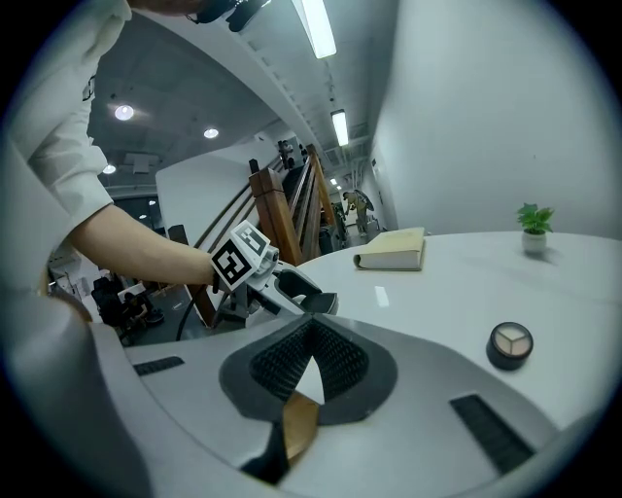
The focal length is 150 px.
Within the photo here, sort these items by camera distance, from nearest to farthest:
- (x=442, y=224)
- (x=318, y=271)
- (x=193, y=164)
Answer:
(x=318, y=271), (x=442, y=224), (x=193, y=164)

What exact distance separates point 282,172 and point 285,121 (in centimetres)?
272.4

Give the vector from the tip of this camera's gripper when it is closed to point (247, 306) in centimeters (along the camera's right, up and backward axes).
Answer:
(-10.4, -4.9, -10.3)

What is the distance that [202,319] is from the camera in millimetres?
1507

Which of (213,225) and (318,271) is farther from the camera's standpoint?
(213,225)

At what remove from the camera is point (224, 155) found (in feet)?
7.403

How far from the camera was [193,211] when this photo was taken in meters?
1.607

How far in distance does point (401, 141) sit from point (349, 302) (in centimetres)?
198.6

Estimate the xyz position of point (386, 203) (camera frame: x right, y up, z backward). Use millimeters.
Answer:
(1551, 873, -2987)

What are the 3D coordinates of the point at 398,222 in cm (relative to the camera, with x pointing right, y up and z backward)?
(151.5, 38.3, -244.7)

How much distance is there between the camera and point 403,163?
1556 mm

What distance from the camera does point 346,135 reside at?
229.0 cm

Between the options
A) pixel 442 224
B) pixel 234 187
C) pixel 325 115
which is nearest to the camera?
pixel 442 224

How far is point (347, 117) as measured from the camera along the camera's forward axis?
7.219ft

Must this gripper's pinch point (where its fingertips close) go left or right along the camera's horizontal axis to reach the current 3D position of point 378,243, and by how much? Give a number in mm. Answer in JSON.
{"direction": "right", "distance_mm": 185}

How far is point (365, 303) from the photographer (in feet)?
0.771

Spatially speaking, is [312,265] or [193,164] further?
[193,164]

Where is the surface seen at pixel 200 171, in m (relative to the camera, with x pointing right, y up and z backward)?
(-1.771, 1.096, -1.751)

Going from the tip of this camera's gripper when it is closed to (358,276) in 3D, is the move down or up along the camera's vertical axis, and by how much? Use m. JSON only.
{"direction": "down", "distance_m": 0.028}

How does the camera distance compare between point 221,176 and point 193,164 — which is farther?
point 221,176

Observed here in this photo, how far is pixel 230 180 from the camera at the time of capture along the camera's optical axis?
2.346 meters

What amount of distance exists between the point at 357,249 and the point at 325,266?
0.168 metres

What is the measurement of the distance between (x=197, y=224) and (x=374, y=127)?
325.7 cm

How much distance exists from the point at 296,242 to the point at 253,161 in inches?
117.46

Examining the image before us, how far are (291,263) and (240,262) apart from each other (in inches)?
30.37

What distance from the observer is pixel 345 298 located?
0.270 meters

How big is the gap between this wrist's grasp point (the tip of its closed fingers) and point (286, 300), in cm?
11.4
